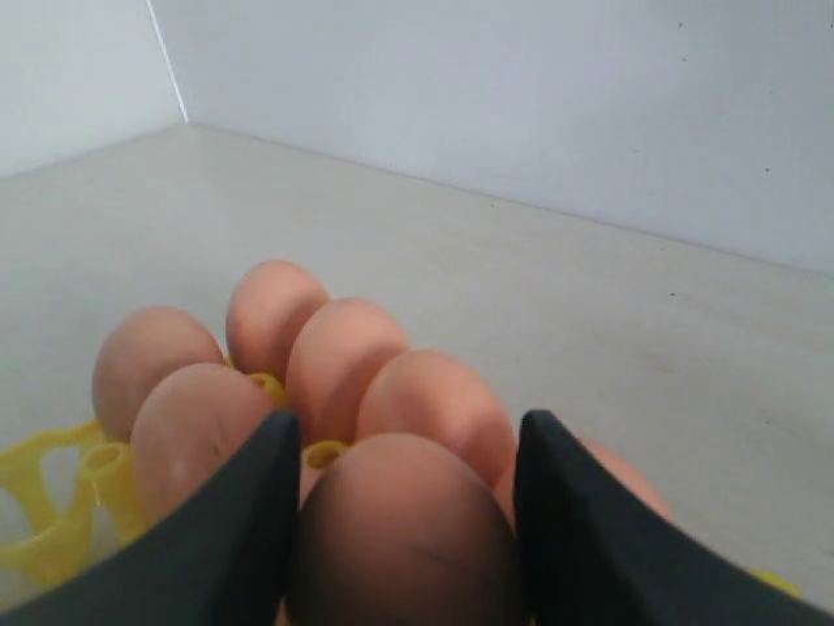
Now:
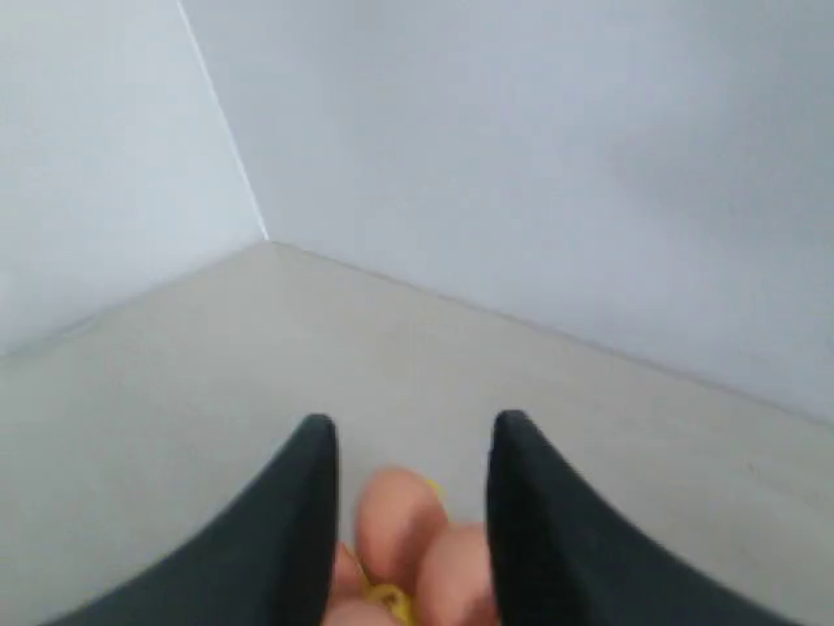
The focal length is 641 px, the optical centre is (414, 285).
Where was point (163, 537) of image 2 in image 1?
[30, 375]
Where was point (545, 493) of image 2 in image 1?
on the gripper
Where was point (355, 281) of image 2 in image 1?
[276, 155]
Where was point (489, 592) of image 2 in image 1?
[370, 354]
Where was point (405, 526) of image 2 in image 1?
[284, 312]
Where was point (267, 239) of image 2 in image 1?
[187, 120]
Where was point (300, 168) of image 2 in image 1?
[217, 28]
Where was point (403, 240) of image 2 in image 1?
[326, 102]
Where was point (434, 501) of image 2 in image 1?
[319, 287]
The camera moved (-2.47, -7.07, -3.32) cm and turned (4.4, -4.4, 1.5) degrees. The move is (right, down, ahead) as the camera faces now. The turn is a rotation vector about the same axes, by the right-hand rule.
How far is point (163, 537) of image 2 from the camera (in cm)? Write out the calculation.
In image 1: (30, 375)
Lens distortion: small
With the camera's turn undone = (30, 375) rotated by (-4.4, 4.4, -1.5) degrees = (92, 430)
Parallax in y = 430 - 537 = -107 px
Pixels from centre = 430 - 285 = 145 px
Depth = (focal length * move down - pixels from centre * move ahead) / parallax = (641 * (-7.07) - 145 * (-3.32)) / (-107) = (-4531.87 - (-481.4)) / (-107) = -4050.47 / (-107) = 37.9 cm
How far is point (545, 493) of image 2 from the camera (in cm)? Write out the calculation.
In image 1: it moves with the camera, so can't triangulate
Depth ≈ 8.6 cm
